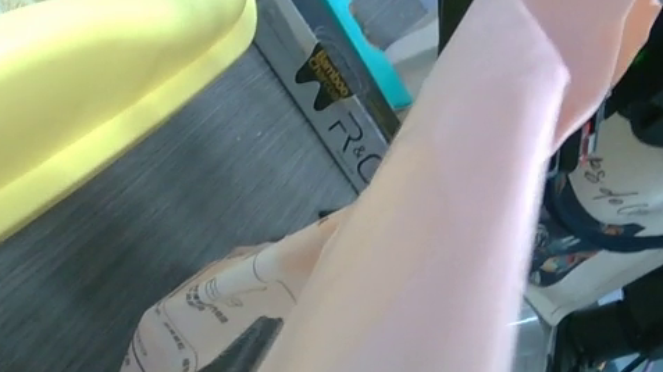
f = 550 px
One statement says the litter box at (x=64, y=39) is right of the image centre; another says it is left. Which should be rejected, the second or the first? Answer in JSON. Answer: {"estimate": "the first"}
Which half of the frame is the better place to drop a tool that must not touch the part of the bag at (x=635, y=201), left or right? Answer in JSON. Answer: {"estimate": "left"}
